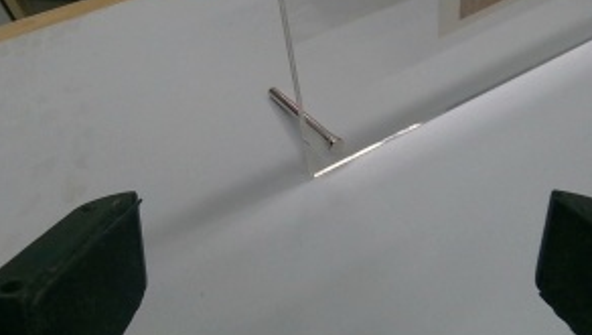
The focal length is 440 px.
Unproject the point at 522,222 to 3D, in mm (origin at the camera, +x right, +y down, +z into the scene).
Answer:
(102, 25, 199)

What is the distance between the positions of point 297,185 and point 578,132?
0.500 ft

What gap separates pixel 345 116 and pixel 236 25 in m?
0.12

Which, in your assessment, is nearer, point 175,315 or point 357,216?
point 175,315

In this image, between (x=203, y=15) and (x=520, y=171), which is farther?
(x=203, y=15)

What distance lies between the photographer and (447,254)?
18.9 cm

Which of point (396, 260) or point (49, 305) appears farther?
point (396, 260)

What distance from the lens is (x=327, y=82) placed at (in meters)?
0.27

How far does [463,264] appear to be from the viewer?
0.610 feet

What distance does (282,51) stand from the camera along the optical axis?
0.974ft

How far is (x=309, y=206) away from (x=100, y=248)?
142mm

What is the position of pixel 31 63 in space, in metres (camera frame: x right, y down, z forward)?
(-0.184, -0.072, 0.304)

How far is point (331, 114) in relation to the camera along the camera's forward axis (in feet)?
0.83

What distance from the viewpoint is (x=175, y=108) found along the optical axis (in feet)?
0.87

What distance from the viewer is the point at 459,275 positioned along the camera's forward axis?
0.18 m

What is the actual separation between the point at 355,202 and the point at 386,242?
0.03m

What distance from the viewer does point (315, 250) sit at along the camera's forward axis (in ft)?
0.64

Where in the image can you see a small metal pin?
[301,116]
